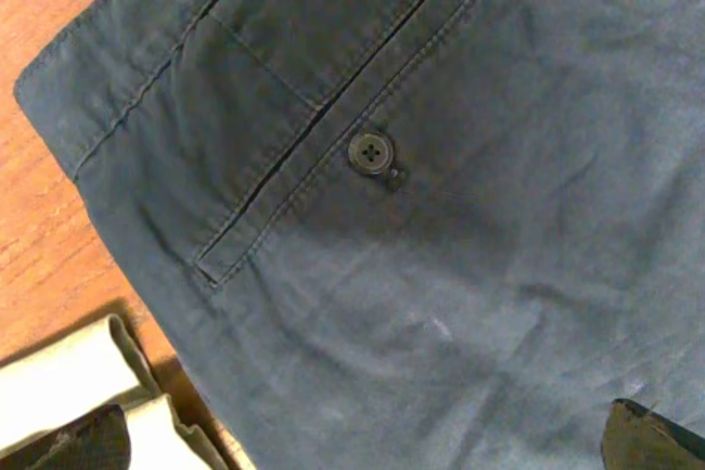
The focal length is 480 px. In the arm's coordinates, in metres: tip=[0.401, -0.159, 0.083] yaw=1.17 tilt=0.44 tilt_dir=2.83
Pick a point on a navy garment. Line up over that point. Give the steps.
Navy garment: at (417, 324)
Going straight down, the gripper lands at: (371, 369)
Error right in the picture ≈ 0.016 m
Error up in the picture ≈ 0.016 m
Picture right, in the arm's axes = (cos(yaw), sin(yaw)) = (cos(1.17), sin(1.17)) = (0.390, 0.921)
Picture up, in the arm's axes = (-sin(yaw), cos(yaw)) = (-0.921, 0.390)
Move = error right × picture right + error up × picture up = 0.016 × (0.390, 0.921) + 0.016 × (-0.921, 0.390) = (-0.008, 0.021) m
Target = tip + move = (0.401, -0.159) + (-0.008, 0.021) = (0.393, -0.138) m
Length of the move = √((-0.008)² + 0.021²) = 0.022 m
Lined up already (within 0.02 m)? 0.022 ≥ 0.02, so no
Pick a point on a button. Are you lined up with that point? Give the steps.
Button: at (371, 146)
Going straight down, the gripper lands at: (371, 369)
Error right in the picture ≈ 0.000 m
Error up in the picture ≈ 0.077 m
Picture right, in the arm's axes = (cos(yaw), sin(yaw)) = (cos(1.17), sin(1.17)) = (0.390, 0.921)
Picture up, in the arm's axes = (-sin(yaw), cos(yaw)) = (-0.921, 0.390)
Move = error right × picture right + error up × picture up = 0.000 × (0.390, 0.921) + 0.077 × (-0.921, 0.390) = (-0.071, 0.030) m
Target = tip + move = (0.401, -0.159) + (-0.071, 0.030) = (0.330, -0.129) m
Length of the move = √((-0.071)² + 0.030²) = 0.077 m
Lined up (within 0.02 m)? 0.077 ≥ 0.02, so no
